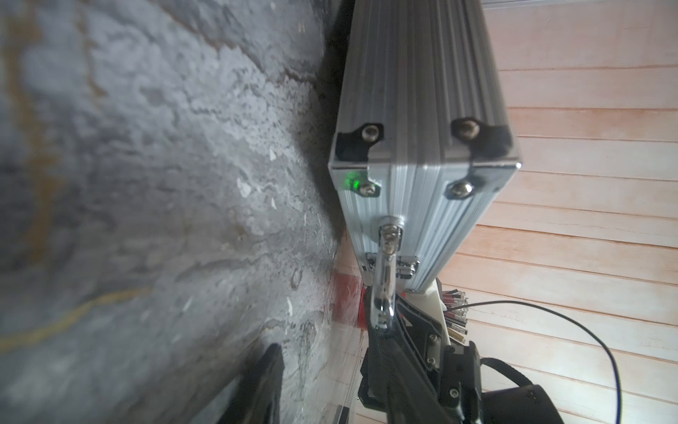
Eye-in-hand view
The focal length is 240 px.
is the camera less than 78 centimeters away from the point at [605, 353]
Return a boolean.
True

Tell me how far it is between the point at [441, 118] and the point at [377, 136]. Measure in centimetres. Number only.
2.4

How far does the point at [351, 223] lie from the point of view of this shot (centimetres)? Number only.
12.1

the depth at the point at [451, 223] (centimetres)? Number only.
11.0

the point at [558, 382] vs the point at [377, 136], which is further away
point at [558, 382]

